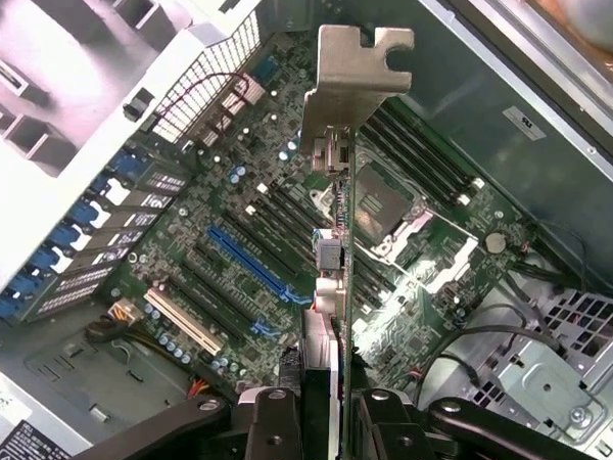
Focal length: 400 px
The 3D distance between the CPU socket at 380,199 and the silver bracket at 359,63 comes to 11 inches.
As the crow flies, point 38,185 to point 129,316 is 6 inches.
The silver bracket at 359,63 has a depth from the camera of 4 inches.
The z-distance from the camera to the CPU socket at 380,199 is 15 inches.
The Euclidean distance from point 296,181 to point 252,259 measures 3 inches.
